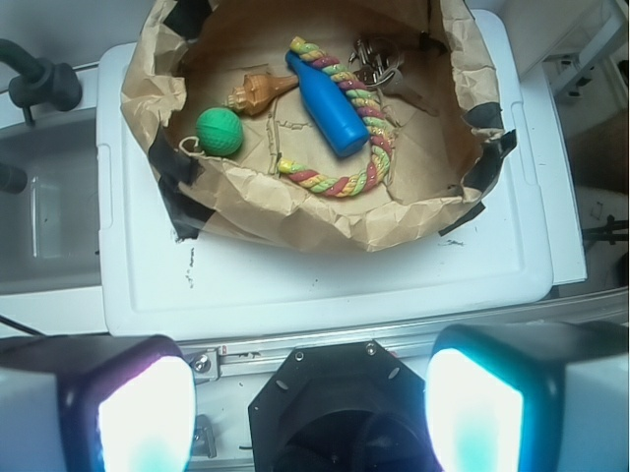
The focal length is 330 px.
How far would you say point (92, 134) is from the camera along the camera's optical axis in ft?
0.992

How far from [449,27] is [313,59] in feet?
0.385

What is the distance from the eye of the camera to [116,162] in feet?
0.973

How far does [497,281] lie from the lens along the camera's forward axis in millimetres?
288

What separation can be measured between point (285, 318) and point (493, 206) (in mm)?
217

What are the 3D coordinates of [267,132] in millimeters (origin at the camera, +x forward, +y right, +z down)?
(298, -30, -100)

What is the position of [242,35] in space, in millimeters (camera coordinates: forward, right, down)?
(299, -54, -194)

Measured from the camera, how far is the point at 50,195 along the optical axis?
11.75 inches

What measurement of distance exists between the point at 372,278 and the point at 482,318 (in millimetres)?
107

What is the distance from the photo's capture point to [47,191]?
29.9cm

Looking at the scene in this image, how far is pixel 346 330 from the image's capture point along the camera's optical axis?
0.284m

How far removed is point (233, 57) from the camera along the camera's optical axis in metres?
0.303

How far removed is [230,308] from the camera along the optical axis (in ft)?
0.934

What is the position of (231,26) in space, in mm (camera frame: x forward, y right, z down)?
(290, -63, -199)

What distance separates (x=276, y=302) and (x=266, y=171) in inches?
4.63

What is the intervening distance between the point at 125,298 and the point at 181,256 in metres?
0.063

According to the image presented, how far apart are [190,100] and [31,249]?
208 mm

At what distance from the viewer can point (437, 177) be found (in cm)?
29.0
